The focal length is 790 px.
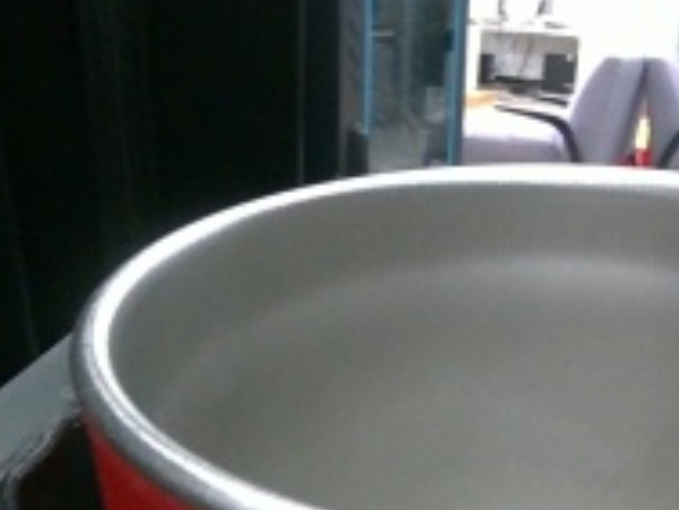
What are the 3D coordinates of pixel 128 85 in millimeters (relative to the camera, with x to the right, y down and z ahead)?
(-351, -289, 1435)

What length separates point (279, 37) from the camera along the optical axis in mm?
1317

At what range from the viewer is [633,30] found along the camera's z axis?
14.474 ft

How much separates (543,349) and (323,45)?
49.70 inches

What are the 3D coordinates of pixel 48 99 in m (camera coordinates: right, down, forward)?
(-0.475, -0.258, 1.423)

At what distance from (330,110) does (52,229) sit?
20.76 inches

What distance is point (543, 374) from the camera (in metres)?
0.14

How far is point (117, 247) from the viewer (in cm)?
152.6

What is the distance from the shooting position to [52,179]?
1.46 m

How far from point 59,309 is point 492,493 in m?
1.48

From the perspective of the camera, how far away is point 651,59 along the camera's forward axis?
132.75 inches

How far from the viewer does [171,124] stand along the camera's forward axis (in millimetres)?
1462

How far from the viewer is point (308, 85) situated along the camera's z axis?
1.34 metres

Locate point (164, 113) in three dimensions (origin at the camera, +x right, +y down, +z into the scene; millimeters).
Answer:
(-298, -246, 1463)

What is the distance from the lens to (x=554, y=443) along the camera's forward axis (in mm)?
140
